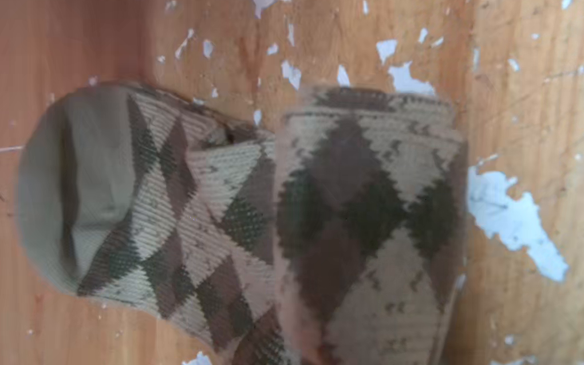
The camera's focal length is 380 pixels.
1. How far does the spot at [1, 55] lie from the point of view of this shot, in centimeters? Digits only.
28.6
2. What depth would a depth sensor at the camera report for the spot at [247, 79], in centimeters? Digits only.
14.6
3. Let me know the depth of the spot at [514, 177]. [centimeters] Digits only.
8.6
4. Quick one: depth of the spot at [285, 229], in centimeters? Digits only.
7.9
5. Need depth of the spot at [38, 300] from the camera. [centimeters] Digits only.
27.4
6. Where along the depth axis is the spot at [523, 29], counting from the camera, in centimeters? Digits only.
8.2
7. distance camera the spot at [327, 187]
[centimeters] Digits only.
7.5
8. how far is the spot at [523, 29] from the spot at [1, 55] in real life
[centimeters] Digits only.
31.0
